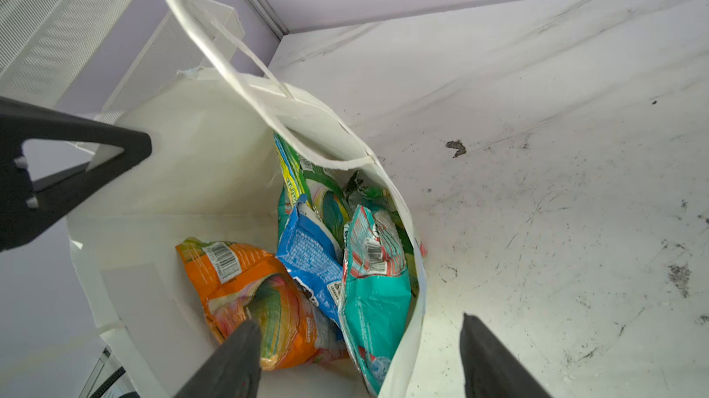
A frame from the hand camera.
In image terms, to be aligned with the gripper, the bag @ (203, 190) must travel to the right.
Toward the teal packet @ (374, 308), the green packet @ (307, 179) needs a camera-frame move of 5.7 centimetres to the right, 9.1 centimetres down and 3.3 centimetres back.
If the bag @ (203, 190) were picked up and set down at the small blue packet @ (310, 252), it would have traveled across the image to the right.
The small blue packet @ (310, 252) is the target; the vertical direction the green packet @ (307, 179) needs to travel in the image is down.
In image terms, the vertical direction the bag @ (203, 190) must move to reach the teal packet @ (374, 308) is down.
